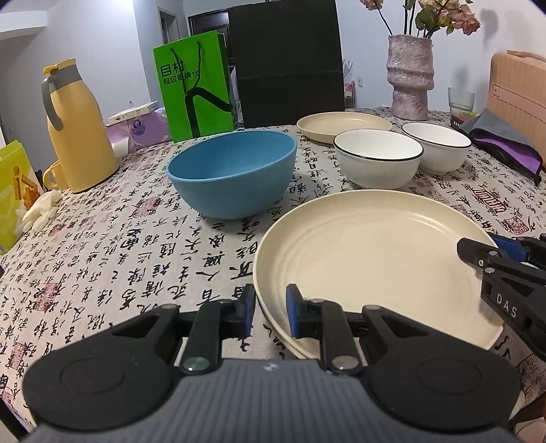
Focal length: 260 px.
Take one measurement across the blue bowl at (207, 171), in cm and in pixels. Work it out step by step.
True span ≈ 12.9 cm
Edges: (176, 189), (295, 161)
Span in the image = sqrt((295 - 176)^2 + (189 - 161)^2) = 122 px
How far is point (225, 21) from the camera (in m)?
3.643
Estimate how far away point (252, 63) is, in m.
0.535
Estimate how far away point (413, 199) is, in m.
0.234
